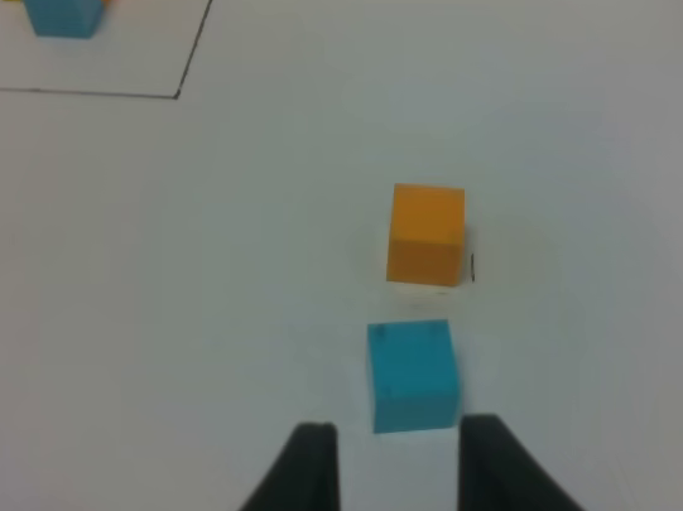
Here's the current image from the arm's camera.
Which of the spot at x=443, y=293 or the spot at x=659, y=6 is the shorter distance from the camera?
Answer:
the spot at x=443, y=293
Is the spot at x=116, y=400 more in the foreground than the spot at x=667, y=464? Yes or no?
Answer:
no
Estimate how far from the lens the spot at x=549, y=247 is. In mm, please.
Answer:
450 millimeters
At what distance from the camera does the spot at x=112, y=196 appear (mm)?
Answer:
470 millimeters
